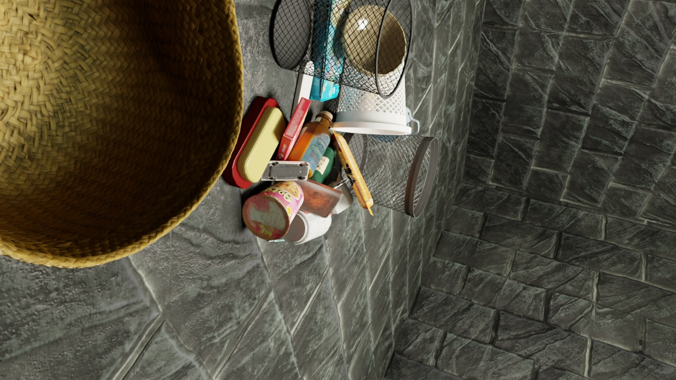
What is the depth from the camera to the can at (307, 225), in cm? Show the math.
Edge pixels: (283, 238), (331, 215)
Real size across the line of sight ≈ 12.1 cm
Size in the image = √((331 - 283)² + (238 - 215)²) = 53 px
Focal length ≈ 480 px
Depth = focal length × real size / size in the image = 480 × 12.1 / 53 = 109.6 cm
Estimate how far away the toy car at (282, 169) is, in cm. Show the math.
Edge pixels: (264, 170), (309, 170)
Real size across the line of sight ≈ 8.7 cm
Size in the image = 309 - 264 = 45 px
Depth = focal length × real size / size in the image = 480 × 8.7 / 45 = 92.8 cm
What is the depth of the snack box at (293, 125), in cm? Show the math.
Edge pixels: (307, 98), (279, 160)
Real size across the line of sight ≈ 13.1 cm
Size in the image = √((307 - 279)² + (160 - 98)²) = 68 px
Depth = focal length × real size / size in the image = 480 × 13.1 / 68 = 92.5 cm
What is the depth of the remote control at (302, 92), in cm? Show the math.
Edge pixels: (299, 72), (292, 113)
Real size across the line of sight ≈ 8.6 cm
Size in the image = √((299 - 292)² + (113 - 72)²) = 42 px
Depth = focal length × real size / size in the image = 480 × 8.6 / 42 = 98.3 cm
